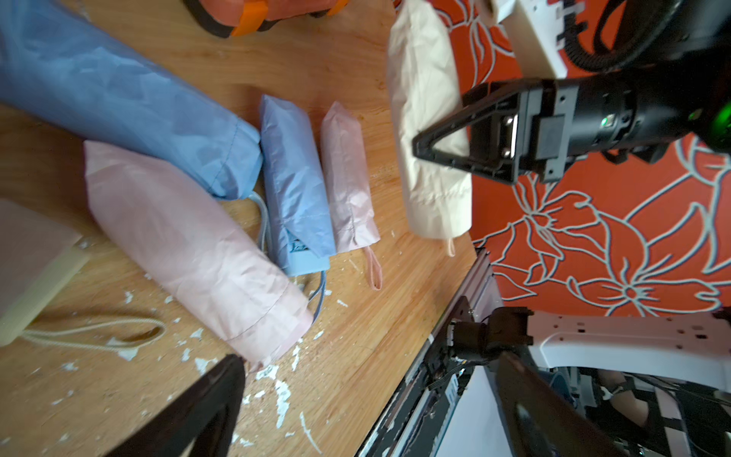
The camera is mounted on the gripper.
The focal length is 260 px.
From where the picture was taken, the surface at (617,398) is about 40.2 in away.
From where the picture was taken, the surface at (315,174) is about 10.6 in away.
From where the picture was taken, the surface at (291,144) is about 10.0 in away.
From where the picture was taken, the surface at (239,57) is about 11.4 in away.
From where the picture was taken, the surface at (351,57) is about 17.4 in away.
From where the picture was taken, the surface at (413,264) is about 18.0 in away.
